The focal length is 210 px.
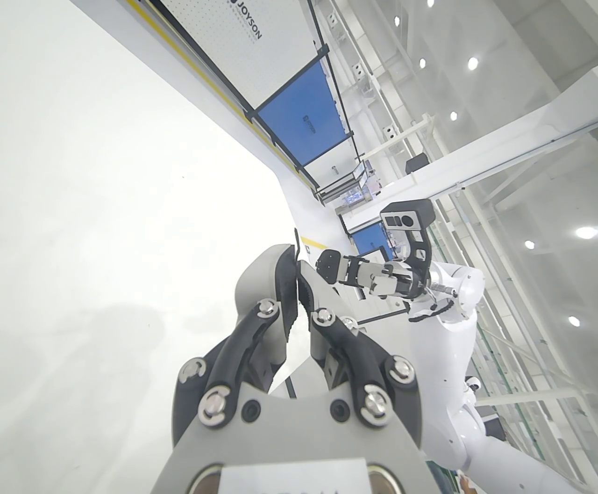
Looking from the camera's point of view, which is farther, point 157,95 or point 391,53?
point 391,53

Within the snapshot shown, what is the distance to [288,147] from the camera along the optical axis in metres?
2.542

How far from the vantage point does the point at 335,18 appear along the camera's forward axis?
3468 millimetres

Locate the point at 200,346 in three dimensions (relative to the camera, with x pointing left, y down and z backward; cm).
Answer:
(11.0, 11.9, -25.3)

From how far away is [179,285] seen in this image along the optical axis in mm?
256

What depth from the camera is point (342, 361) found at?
0.074 m

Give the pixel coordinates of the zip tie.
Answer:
[295, 240]

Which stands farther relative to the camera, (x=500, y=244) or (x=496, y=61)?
(x=500, y=244)

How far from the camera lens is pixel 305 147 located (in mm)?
2605

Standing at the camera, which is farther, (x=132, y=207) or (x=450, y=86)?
(x=450, y=86)

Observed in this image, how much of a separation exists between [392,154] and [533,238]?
239.7cm

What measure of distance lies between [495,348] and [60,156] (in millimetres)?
5652

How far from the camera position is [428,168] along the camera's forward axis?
2.744 metres

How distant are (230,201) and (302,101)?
2.111m

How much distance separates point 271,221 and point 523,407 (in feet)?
17.944

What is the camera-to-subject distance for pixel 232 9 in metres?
1.346

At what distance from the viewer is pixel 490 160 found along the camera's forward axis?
7.596 ft

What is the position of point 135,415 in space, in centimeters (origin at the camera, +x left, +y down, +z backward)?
(13.3, 14.1, -17.6)
